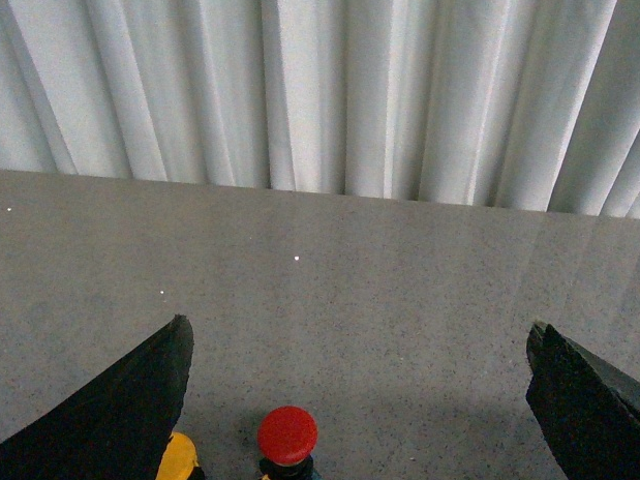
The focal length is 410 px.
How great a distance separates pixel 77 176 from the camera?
0.805 meters

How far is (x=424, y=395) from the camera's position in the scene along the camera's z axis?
0.372 m

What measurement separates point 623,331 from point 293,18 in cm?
56.4

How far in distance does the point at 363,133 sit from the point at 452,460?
1.609 feet

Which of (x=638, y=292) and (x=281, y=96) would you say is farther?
(x=281, y=96)

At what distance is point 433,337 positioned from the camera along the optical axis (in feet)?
1.433

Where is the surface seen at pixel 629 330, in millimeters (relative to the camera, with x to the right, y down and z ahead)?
(338, 99, 446)

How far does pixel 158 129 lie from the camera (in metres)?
0.719

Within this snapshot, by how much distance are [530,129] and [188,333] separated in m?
0.658

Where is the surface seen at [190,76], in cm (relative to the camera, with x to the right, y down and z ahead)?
(-20.5, -26.0, 65.3)

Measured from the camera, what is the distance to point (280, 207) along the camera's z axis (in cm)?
70.7

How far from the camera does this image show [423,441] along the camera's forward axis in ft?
1.089

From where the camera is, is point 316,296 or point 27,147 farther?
point 27,147

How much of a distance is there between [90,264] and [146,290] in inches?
4.31

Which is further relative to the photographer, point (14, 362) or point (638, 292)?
point (638, 292)

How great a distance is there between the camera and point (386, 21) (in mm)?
563

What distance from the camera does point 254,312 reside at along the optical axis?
469 millimetres
